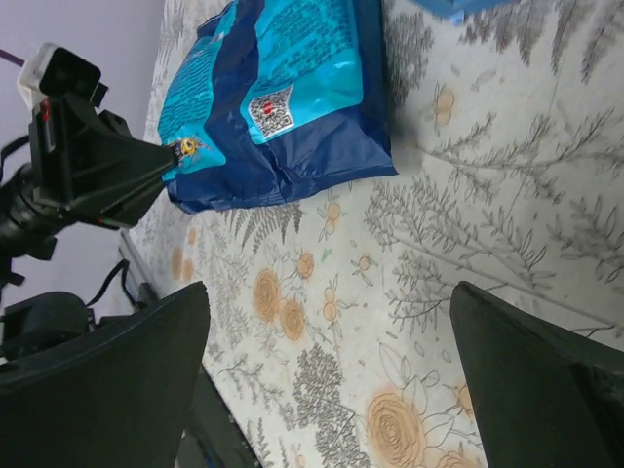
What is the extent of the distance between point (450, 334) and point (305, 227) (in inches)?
5.12

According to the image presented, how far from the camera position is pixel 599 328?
136mm

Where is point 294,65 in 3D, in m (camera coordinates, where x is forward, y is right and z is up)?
(0.228, -0.009, 0.090)

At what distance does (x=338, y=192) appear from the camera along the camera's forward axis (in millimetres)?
258

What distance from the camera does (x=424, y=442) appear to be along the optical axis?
191 mm

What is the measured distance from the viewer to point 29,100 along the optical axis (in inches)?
13.85

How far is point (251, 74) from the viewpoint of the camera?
25.7 centimetres

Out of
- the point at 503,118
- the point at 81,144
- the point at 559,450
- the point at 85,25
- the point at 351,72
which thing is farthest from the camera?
the point at 85,25

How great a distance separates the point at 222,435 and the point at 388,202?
0.26 m

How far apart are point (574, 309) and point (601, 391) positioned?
0.09m

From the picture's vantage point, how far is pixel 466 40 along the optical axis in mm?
189

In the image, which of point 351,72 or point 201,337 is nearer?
point 201,337

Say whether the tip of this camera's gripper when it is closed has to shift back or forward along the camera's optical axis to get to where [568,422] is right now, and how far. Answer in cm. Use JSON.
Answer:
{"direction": "back", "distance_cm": 7.7}

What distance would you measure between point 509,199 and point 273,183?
129 mm

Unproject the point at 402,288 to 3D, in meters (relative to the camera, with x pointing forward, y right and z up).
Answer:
(0.210, 0.045, -0.027)

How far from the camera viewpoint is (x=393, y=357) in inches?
8.30

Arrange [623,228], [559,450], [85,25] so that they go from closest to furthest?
[559,450] < [623,228] < [85,25]

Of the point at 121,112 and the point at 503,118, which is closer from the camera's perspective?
the point at 503,118

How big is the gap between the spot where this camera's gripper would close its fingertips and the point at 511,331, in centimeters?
6.7

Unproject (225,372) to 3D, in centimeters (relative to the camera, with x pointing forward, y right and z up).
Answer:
(36.9, -7.5, -12.1)

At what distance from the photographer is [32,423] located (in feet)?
0.21

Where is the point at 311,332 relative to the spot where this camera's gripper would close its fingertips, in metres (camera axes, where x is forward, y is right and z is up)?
(0.121, -0.006, -0.043)

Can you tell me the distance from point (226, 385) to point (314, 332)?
0.14 metres

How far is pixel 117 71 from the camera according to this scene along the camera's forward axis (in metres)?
0.66

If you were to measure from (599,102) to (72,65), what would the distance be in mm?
386

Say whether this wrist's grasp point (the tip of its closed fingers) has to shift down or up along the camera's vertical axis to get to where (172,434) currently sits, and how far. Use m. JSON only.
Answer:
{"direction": "down", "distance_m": 0.035}
